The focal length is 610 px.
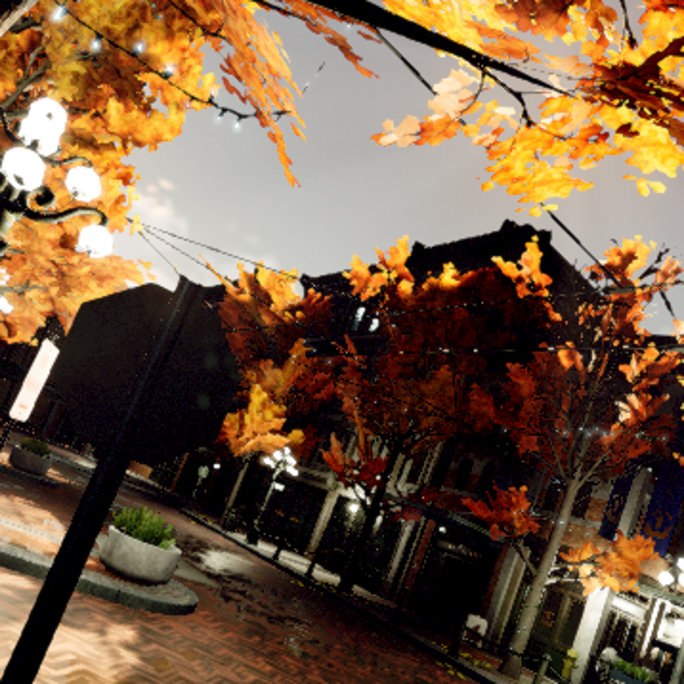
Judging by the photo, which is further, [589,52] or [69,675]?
[69,675]

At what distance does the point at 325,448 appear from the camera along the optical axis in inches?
1091

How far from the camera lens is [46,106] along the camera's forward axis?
4.60 m

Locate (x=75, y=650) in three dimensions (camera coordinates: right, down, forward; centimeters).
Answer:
(-225, 261, 477)

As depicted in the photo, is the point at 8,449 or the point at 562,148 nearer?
the point at 562,148

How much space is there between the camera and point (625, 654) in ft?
52.6

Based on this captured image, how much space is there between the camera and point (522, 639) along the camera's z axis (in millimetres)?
12613

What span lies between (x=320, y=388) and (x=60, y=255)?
1864 centimetres

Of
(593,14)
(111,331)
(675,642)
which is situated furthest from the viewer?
(675,642)

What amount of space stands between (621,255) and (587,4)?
37.8 ft

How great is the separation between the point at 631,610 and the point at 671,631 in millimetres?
2551

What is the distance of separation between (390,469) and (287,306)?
1166cm

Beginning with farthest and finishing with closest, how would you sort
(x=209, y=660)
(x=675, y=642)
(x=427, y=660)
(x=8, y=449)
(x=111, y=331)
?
(x=8, y=449), (x=675, y=642), (x=427, y=660), (x=209, y=660), (x=111, y=331)

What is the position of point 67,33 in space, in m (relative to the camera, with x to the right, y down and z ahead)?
(-2.70, -2.94, 6.52)

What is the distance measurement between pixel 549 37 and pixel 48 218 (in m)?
3.49

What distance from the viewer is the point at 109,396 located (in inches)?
61.0

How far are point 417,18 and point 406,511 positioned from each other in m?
15.5

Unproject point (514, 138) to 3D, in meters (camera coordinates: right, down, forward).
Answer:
(0.75, -0.85, 2.84)

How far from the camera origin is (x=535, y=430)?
14293 mm

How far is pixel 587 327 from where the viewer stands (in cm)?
1423

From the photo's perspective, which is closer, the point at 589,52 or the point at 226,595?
the point at 589,52

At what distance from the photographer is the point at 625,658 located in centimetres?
1598

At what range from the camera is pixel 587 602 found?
15.2 metres
